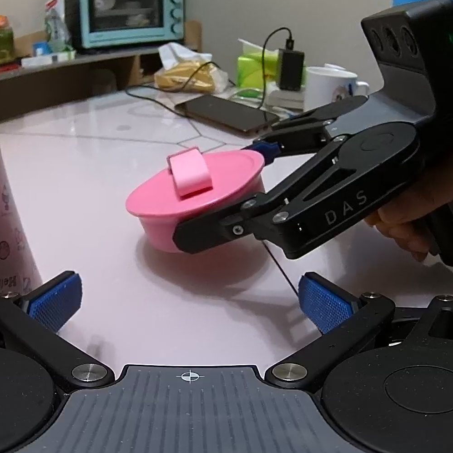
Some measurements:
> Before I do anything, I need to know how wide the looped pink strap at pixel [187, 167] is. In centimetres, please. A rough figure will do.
approximately 2 cm
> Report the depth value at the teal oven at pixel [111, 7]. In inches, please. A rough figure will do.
approximately 41 in
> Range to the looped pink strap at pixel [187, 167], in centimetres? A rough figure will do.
approximately 20 cm
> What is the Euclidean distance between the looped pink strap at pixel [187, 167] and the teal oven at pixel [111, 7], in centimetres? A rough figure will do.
approximately 109 cm
